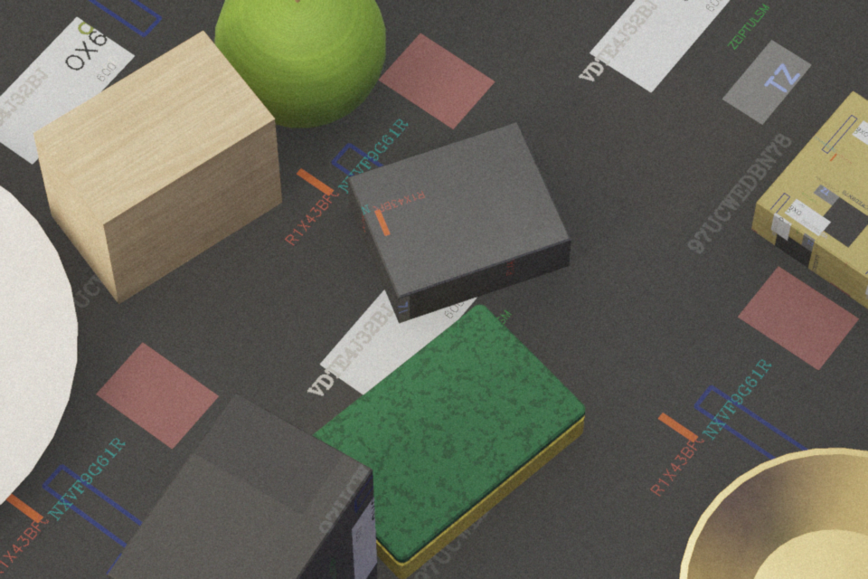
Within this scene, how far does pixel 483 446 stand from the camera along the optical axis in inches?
55.73

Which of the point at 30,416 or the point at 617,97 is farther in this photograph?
the point at 617,97

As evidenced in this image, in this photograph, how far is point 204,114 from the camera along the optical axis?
4.703 ft

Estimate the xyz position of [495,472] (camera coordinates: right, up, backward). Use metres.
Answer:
(0.028, -0.083, -1.410)

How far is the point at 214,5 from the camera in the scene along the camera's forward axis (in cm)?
155.4

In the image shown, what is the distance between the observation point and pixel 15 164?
4.962 ft

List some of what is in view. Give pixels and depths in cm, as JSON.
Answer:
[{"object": "box", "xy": [458, 222], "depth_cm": 146.6}]

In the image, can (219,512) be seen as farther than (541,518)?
No

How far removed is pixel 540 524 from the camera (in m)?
1.426

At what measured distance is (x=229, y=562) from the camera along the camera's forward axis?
123.8 centimetres

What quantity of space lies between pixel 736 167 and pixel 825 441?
15.0cm

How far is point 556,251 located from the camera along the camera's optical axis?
1.467m

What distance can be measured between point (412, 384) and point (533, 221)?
0.101 metres

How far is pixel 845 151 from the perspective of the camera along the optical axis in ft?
4.867

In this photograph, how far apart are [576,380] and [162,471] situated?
19.7cm

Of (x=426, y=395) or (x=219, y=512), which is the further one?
(x=426, y=395)

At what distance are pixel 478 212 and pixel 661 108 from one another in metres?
0.119

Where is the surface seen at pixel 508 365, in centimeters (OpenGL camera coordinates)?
(3.4, -3.5, -143.4)
